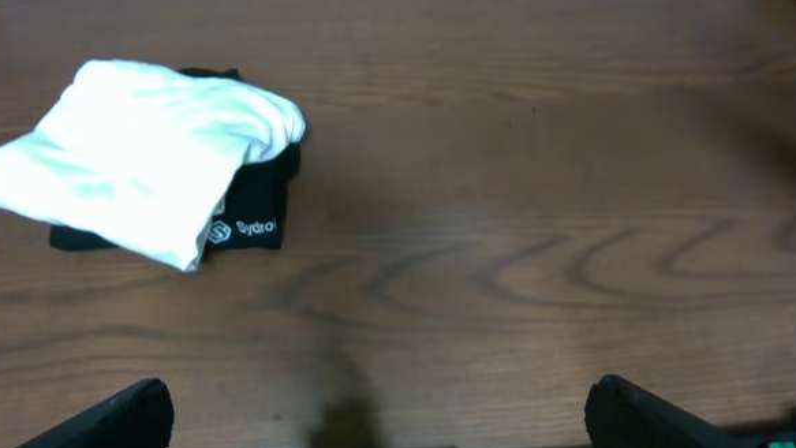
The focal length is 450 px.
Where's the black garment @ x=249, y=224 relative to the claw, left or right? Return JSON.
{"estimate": "left"}
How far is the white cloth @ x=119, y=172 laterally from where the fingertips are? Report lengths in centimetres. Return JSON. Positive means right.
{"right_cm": -23.2}
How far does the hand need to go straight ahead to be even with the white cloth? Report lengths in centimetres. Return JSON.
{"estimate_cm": 30.6}
